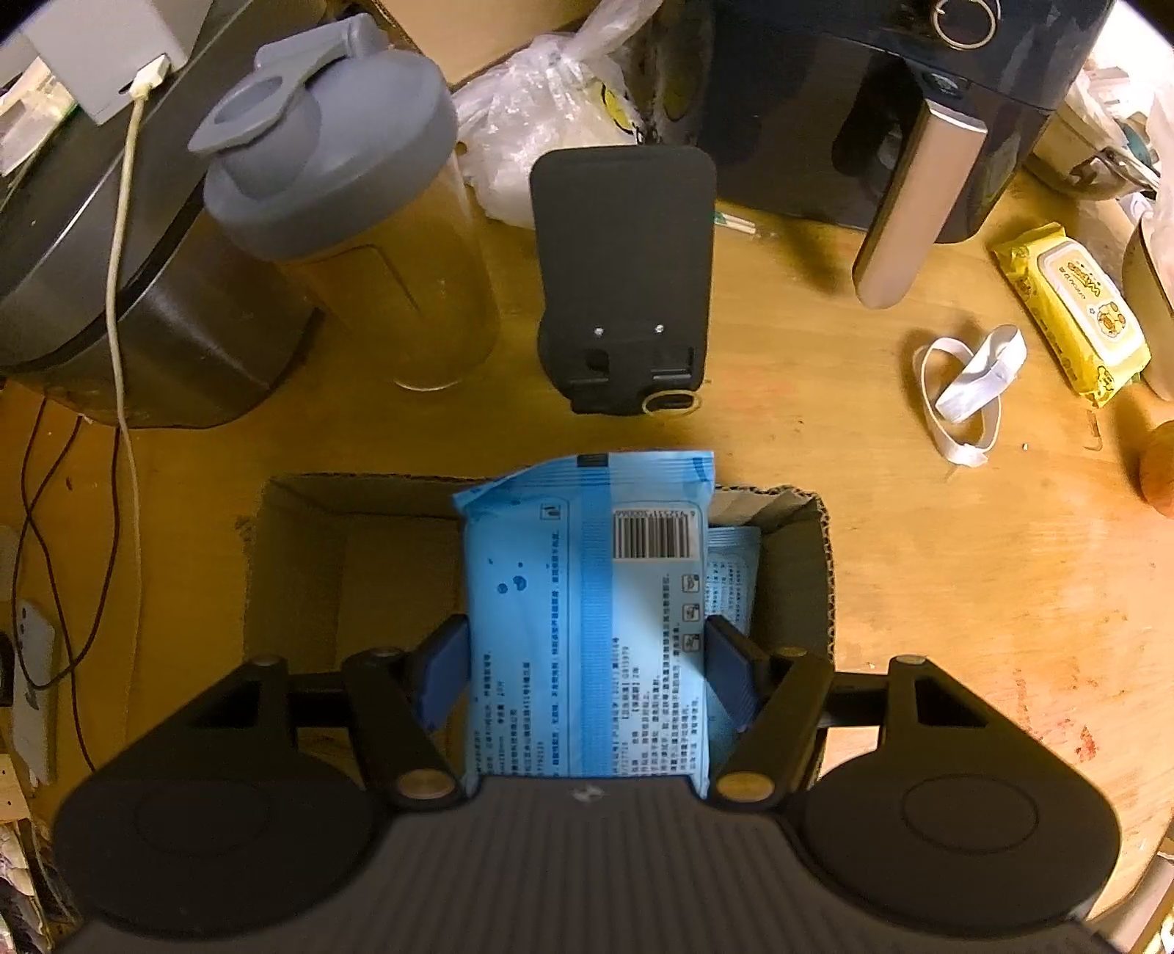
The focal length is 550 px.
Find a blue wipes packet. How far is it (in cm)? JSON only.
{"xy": [585, 555], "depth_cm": 13.7}
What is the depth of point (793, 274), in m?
0.297
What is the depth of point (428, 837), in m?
0.047
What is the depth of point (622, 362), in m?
0.232
